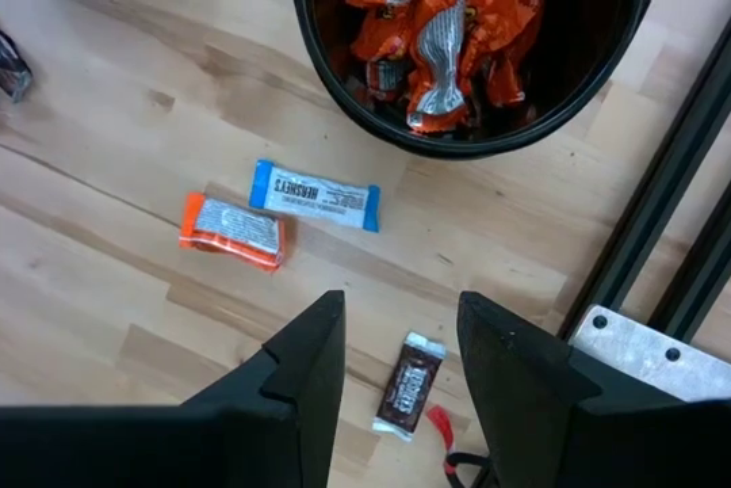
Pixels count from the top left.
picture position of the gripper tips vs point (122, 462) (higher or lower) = higher
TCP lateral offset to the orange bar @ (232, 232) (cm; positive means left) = +10.9
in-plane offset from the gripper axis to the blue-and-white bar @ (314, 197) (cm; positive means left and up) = +5.0, -2.3
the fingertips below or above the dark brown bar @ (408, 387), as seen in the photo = above
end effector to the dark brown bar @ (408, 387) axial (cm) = 17.4
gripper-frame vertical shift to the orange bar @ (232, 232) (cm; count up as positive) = -4.8
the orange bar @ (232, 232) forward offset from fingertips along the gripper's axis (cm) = 19.9
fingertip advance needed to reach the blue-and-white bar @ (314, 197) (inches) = 7.9
